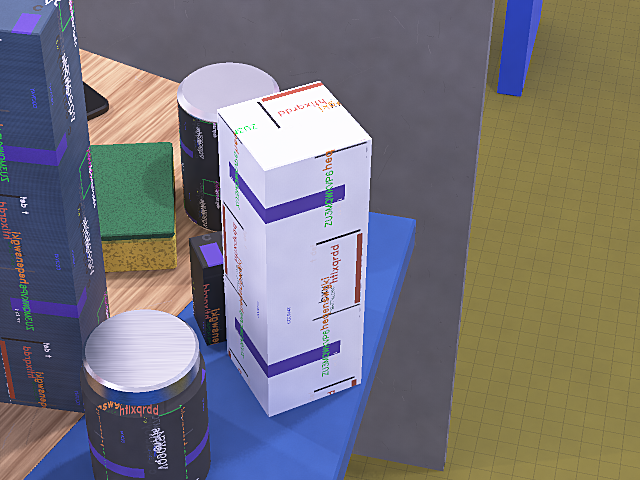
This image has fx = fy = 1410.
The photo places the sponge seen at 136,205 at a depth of 40 inches.
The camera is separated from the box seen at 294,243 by 33 inches.
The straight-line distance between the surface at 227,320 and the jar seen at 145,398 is 6 inches.
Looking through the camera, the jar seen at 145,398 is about 31 inches away.
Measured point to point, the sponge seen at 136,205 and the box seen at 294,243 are 9 inches apart.
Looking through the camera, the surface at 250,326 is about 35 inches away.
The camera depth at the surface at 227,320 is 37 inches.
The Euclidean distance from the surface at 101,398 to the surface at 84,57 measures 20 inches.
